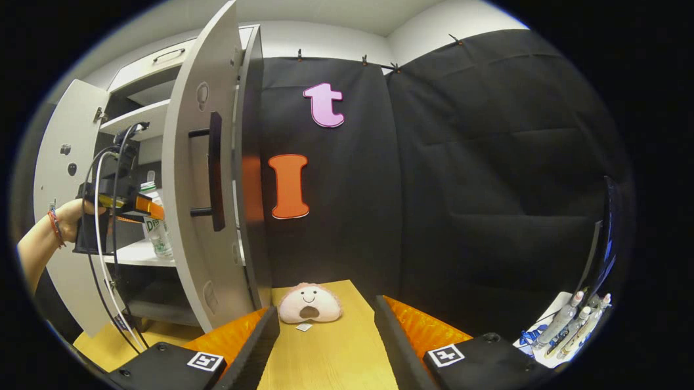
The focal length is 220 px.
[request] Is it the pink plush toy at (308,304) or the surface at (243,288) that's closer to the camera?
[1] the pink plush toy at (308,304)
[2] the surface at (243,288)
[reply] 2
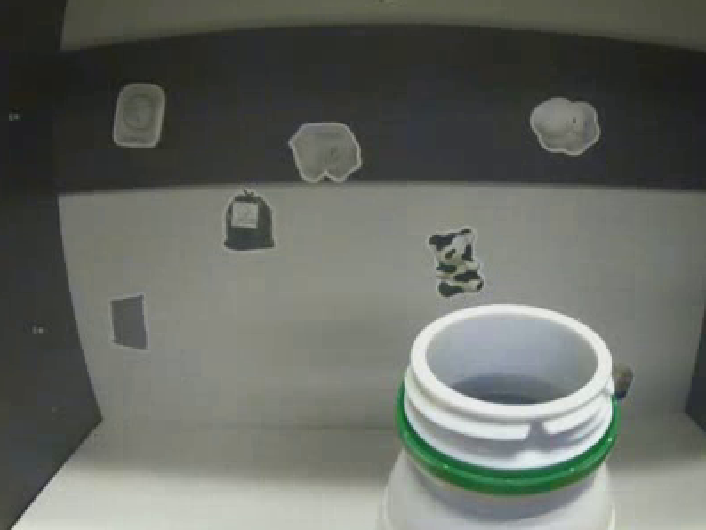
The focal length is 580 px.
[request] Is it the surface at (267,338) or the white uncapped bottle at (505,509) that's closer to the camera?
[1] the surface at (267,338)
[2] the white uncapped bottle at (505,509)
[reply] 2
